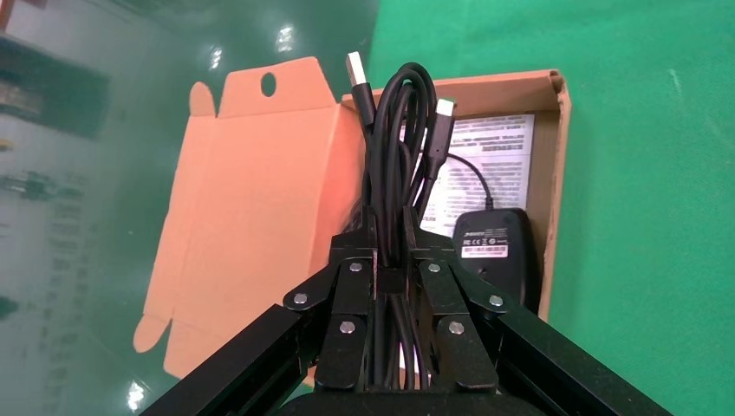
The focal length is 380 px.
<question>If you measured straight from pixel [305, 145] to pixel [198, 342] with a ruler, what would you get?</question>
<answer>Approximately 23.3 centimetres.</answer>
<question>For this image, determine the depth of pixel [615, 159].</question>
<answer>Approximately 24.3 centimetres.</answer>
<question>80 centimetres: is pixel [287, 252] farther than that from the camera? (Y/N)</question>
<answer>N.</answer>
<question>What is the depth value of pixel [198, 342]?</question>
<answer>Approximately 38.6 centimetres.</answer>
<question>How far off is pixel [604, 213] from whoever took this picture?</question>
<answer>Approximately 24.3 centimetres.</answer>
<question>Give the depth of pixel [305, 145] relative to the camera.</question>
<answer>Approximately 34.2 centimetres.</answer>
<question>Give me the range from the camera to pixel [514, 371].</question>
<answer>Approximately 10.0 centimetres.</answer>
